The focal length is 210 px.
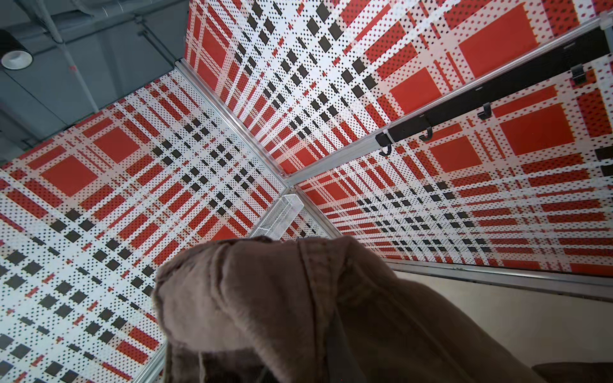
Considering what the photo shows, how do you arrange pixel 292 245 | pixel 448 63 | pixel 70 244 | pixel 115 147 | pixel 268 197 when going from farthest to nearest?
pixel 268 197
pixel 115 147
pixel 70 244
pixel 448 63
pixel 292 245

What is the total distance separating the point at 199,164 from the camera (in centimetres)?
69.9

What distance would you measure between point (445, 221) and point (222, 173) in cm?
68.3

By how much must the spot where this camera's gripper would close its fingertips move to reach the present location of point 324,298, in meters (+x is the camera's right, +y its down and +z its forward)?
(0.006, -0.013, -0.016)

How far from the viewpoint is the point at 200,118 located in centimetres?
72.6

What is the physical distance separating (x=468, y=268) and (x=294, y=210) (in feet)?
1.761

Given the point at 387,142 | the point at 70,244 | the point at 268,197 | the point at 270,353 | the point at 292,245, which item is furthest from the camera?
the point at 268,197

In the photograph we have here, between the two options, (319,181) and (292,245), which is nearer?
(292,245)

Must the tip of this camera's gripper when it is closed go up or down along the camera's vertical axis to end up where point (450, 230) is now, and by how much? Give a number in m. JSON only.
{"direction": "down", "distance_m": 0.053}

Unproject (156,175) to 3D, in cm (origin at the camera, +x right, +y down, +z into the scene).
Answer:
(-44.2, -3.9, 63.1)

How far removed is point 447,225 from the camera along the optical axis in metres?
0.561

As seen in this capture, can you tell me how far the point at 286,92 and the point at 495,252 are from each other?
0.649 m

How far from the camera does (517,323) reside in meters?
0.454

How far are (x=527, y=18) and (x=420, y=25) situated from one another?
0.119 meters

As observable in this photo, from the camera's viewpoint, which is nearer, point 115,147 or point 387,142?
point 387,142

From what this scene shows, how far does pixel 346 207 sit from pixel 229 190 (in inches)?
16.12

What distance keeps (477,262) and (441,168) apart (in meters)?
0.327

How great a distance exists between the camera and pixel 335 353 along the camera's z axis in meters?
0.062

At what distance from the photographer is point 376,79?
404mm

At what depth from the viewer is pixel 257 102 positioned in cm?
64.1

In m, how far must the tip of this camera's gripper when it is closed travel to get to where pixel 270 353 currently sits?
0.033

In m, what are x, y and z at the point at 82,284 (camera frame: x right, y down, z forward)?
(-0.531, 0.211, 0.507)

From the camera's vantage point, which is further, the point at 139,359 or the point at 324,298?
the point at 139,359

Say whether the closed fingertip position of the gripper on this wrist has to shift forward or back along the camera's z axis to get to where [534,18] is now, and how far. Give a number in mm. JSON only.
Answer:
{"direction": "forward", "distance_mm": 157}

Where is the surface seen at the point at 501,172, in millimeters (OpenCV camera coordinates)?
(364, -28, 402)

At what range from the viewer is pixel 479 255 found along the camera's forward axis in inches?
22.68

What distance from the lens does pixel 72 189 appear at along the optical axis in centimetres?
52.9
